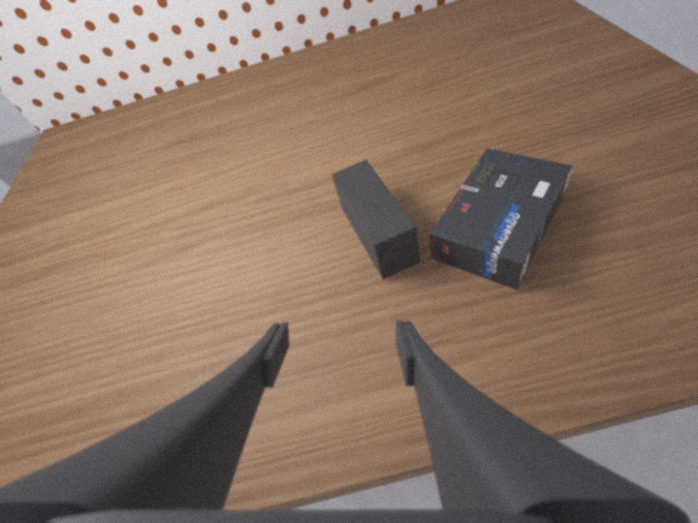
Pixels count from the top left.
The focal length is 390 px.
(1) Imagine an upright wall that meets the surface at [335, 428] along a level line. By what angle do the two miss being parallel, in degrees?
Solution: 90°
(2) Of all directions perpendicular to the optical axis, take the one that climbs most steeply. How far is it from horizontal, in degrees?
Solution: 40°
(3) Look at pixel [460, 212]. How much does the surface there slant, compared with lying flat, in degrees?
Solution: 0°
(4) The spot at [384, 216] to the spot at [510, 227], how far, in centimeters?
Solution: 13.7 cm
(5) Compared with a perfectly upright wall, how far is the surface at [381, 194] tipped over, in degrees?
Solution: 90°
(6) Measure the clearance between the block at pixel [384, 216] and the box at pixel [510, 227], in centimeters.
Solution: 1.5 cm
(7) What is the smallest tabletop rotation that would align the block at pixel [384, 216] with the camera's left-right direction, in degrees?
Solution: 69°
